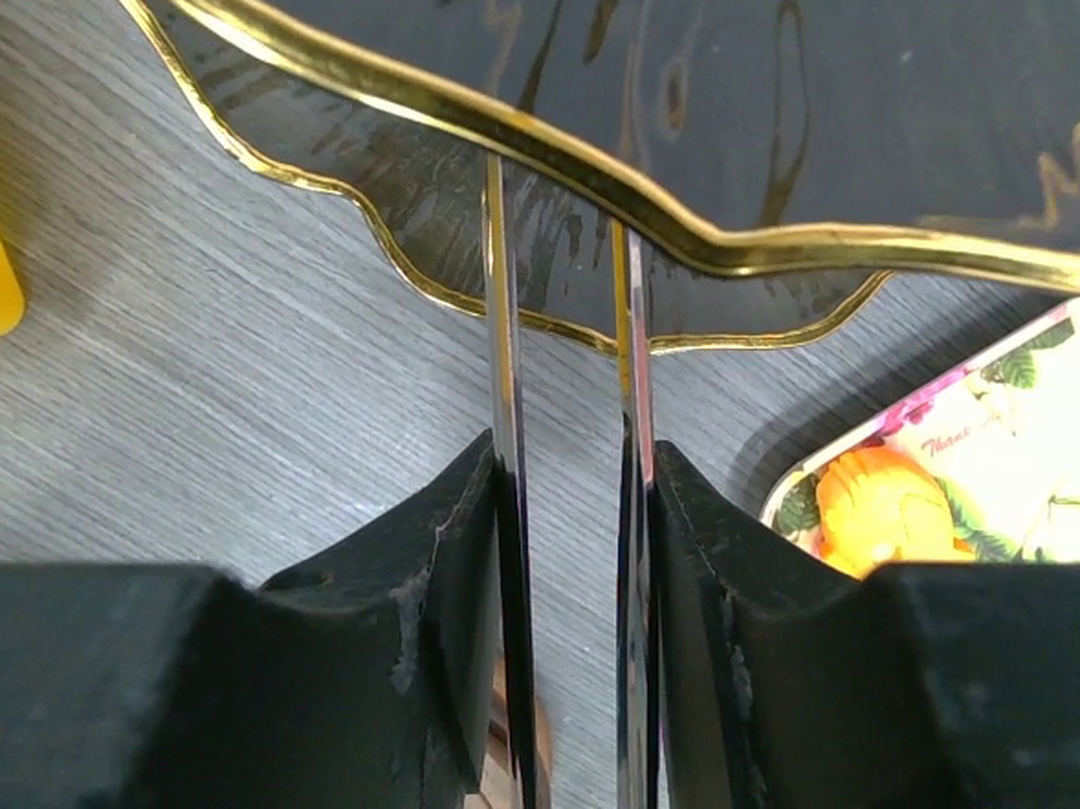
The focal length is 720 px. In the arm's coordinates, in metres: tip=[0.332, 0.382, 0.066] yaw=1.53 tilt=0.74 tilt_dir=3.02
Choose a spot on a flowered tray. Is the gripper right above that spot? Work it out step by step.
Flowered tray: pixel (1033, 455)
Spot straight below the gripper: (567, 412)
Error right in the picture ~ 0.134 m
Error up in the picture ~ -0.013 m
Picture right, in the arm's axes = (cos(yaw), sin(yaw)) = (cos(1.53), sin(1.53)) = (0.041, 0.999)
Picture up, in the arm's axes = (-sin(yaw), cos(yaw)) = (-0.999, 0.041)
Move = error right * picture right + error up * picture up = 0.134 * (0.041, 0.999) + (-0.013) * (-0.999, 0.041) = (0.018, 0.133) m
Goal = tip + move = (0.332, 0.382) + (0.018, 0.133) = (0.350, 0.515) m
Length of the move = sqrt(0.018**2 + 0.133**2) = 0.134 m
Lined up (within 0.02 m)? 0.134 >= 0.02, so no
